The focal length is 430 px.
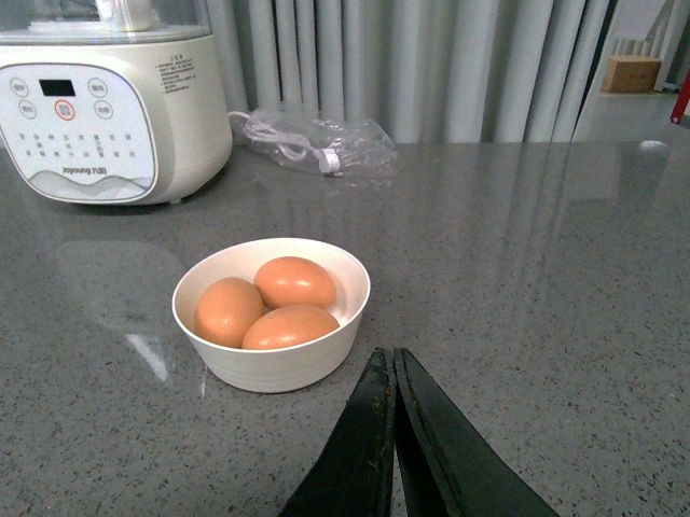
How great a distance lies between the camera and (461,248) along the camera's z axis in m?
0.401

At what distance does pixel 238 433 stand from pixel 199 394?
0.129 feet

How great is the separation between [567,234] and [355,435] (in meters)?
0.421

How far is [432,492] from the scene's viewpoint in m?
0.069

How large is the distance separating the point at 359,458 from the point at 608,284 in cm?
35.2

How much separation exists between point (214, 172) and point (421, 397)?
48.3cm

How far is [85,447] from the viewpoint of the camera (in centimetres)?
22.2

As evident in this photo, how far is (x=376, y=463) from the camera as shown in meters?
0.064

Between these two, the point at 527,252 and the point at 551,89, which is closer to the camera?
the point at 527,252

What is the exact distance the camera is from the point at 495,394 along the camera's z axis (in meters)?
0.251

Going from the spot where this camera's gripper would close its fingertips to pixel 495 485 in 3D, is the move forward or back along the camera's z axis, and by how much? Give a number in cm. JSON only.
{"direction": "back", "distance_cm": 4.0}

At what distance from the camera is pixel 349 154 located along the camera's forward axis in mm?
555

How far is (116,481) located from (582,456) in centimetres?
23.2

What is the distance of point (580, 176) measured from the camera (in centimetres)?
56.6

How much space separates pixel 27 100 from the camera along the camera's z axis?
389mm

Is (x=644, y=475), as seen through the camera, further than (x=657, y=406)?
No

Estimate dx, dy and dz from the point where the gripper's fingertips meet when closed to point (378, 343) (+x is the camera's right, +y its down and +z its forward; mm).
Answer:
(14, 31, 190)

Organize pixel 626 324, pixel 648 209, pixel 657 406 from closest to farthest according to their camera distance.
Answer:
pixel 657 406
pixel 626 324
pixel 648 209

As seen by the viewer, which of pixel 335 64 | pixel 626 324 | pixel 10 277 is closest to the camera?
pixel 626 324

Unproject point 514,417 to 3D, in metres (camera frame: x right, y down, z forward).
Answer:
(0.094, 0.085, 0.237)

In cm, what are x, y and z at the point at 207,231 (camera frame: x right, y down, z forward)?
(-14.0, -3.3, 43.4)

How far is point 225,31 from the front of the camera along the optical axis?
612mm

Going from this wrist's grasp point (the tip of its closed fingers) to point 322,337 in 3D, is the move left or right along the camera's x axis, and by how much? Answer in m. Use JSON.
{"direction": "left", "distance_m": 0.020}

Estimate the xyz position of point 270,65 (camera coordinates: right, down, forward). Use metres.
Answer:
(-0.115, -0.300, 0.644)

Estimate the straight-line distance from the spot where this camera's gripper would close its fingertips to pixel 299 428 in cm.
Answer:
15.2

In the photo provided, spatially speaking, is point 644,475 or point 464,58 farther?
point 464,58

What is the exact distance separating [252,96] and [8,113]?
14.10 inches
